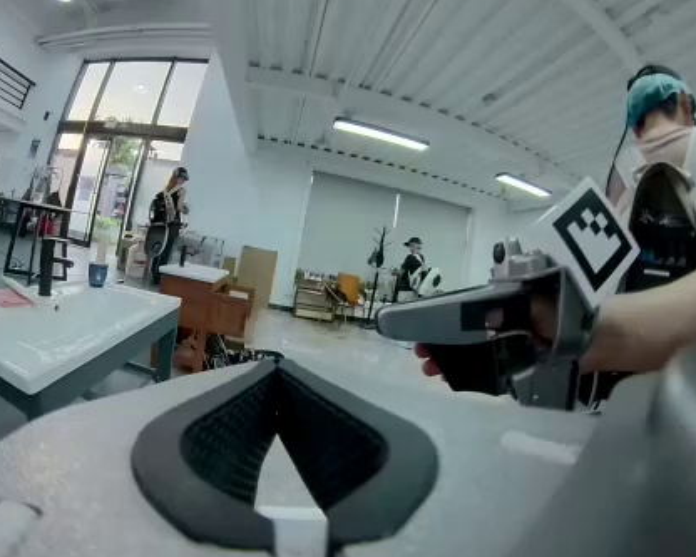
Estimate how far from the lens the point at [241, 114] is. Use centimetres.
The point at [241, 114] sits about 249.3 cm away.
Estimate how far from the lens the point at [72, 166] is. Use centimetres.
The point at [72, 166] sits about 278.4 cm away.
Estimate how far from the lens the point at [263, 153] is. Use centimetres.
The point at [263, 153] sits about 374.5 cm away.
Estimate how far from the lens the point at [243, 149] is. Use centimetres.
The point at [243, 149] sits about 362.6 cm away.
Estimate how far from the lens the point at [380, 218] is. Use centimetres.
The point at [380, 218] sits about 462.4 cm away.
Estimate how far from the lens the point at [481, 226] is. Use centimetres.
The point at [481, 226] sits about 525.0 cm away.
